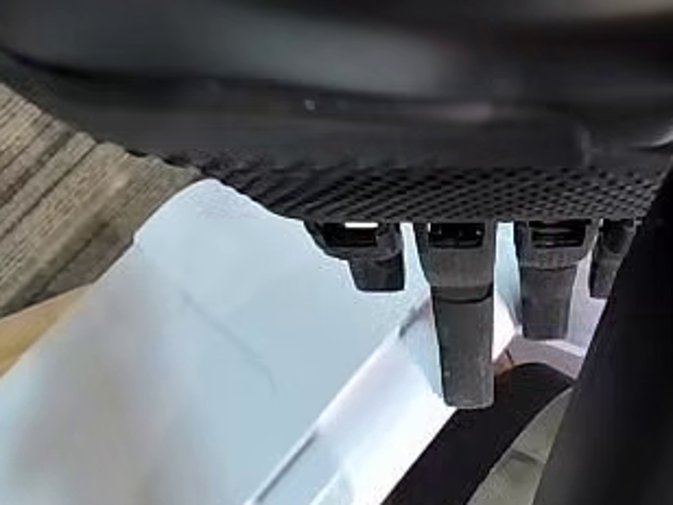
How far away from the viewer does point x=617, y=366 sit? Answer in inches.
2 in

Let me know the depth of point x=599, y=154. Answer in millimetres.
60 mm

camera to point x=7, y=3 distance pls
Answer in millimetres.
58 mm

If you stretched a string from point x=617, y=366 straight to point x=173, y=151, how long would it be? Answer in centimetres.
5 cm

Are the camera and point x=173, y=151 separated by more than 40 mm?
Yes

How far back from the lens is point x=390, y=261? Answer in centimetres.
16 cm

